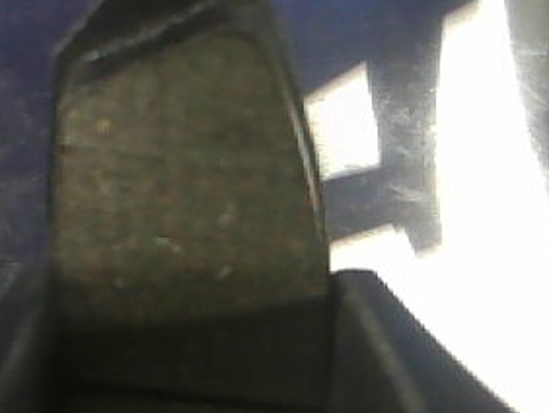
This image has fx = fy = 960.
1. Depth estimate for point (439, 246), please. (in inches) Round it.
Depth: 16 inches.
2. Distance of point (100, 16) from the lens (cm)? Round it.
About 11 centimetres from the camera.
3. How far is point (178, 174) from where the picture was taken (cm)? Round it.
Its depth is about 11 centimetres.
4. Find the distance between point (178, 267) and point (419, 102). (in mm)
Close to 351 millimetres.
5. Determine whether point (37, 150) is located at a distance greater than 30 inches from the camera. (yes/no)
no
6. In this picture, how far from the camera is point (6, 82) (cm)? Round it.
The depth is 41 centimetres.
